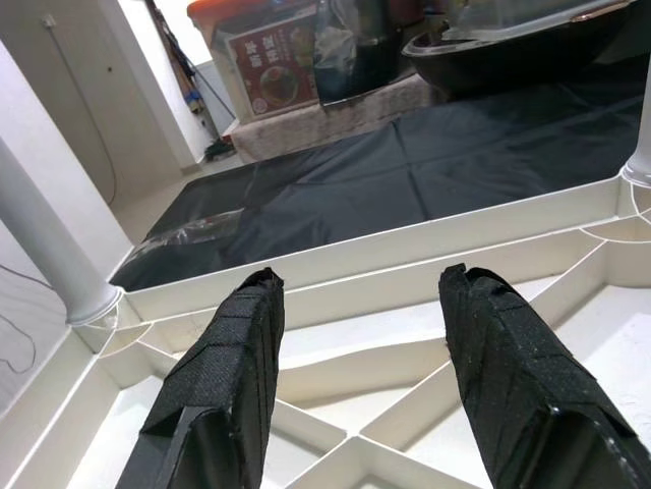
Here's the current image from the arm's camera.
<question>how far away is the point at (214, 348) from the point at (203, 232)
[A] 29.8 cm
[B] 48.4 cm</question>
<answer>[B] 48.4 cm</answer>
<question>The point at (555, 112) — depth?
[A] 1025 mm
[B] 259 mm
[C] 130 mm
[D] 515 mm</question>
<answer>[D] 515 mm</answer>
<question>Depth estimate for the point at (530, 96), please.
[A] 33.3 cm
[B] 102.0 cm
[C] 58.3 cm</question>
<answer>[C] 58.3 cm</answer>
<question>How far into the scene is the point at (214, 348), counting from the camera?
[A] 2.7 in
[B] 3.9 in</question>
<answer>[A] 2.7 in</answer>
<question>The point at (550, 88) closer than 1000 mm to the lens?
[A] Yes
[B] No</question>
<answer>[A] Yes</answer>
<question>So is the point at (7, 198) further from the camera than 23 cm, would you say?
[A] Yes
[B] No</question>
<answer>[A] Yes</answer>
